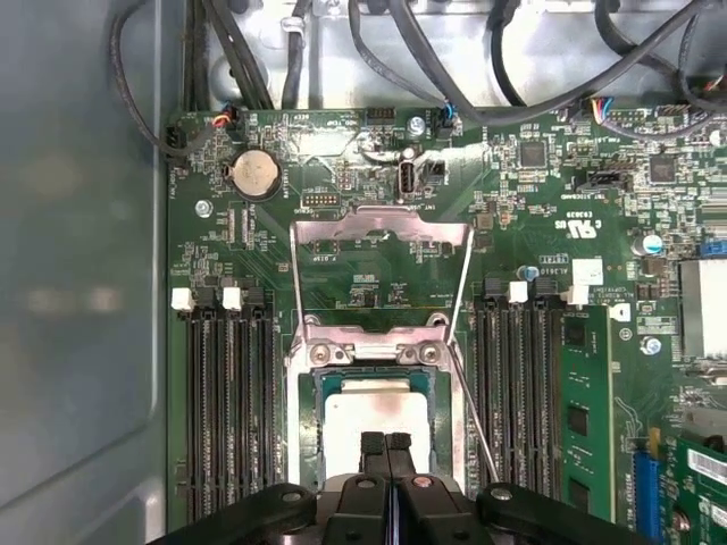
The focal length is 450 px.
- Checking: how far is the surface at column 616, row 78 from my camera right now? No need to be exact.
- 0.19 m or so.
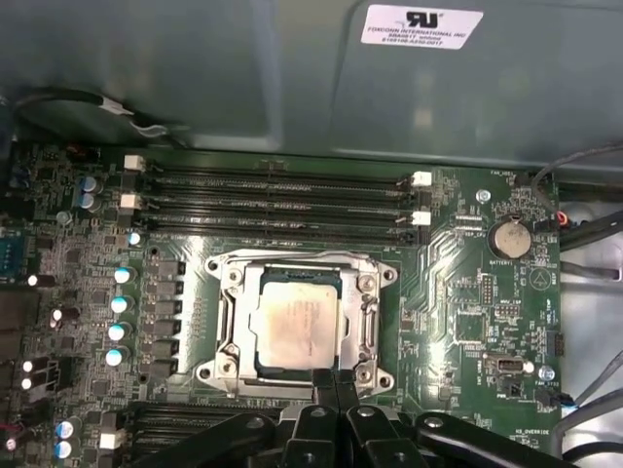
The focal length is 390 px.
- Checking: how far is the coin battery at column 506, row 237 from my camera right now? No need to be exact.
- 0.21 m or so.
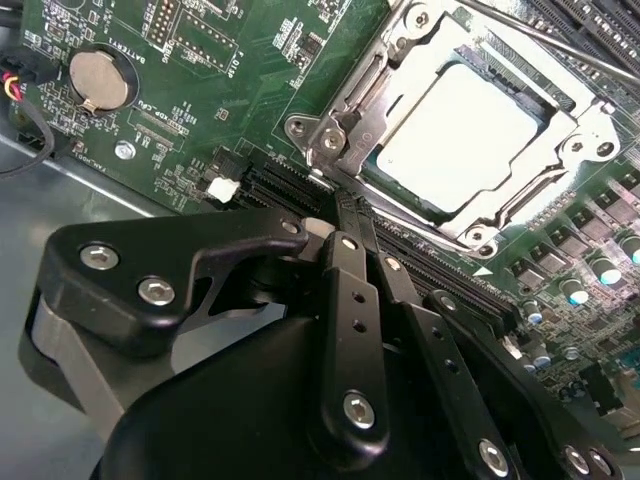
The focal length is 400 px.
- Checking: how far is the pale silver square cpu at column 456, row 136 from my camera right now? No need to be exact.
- 0.13 m or so.
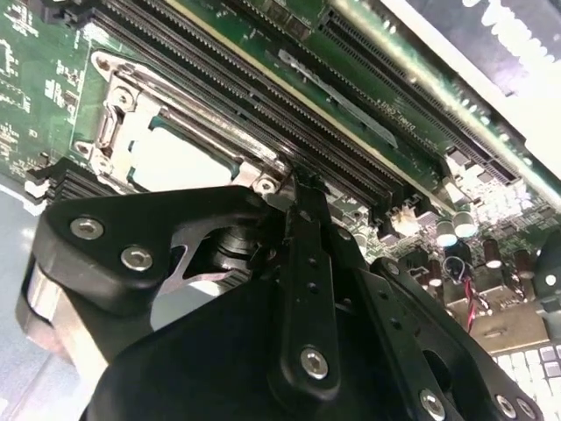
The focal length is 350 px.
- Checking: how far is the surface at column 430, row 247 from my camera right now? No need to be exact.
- 0.17 m or so.
